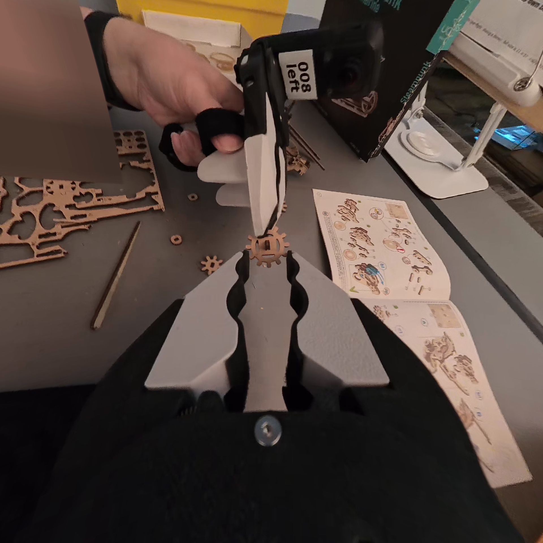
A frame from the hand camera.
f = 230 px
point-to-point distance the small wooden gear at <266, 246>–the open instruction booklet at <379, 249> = 163 mm
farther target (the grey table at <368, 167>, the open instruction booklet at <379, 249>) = the grey table
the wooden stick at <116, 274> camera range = 189 mm
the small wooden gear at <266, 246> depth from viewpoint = 157 mm
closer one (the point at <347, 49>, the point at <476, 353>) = the point at <347, 49>
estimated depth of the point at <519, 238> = 342 mm
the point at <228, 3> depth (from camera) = 391 mm
